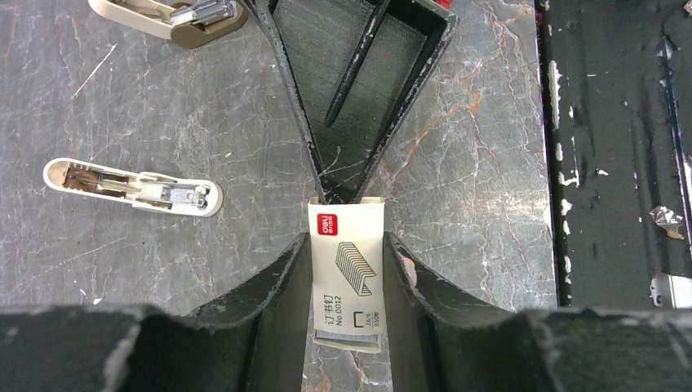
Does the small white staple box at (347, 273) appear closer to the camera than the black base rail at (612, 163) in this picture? Yep.
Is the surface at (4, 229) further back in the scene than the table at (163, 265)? Yep.
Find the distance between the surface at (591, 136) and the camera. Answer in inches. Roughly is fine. The surface at (591, 136) sits about 8 in away.
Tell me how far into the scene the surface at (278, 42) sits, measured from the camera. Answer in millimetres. The surface at (278, 42) sits about 117 mm away.
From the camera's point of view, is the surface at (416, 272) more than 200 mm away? Nope.
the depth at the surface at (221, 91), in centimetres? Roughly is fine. It's about 29 cm away.
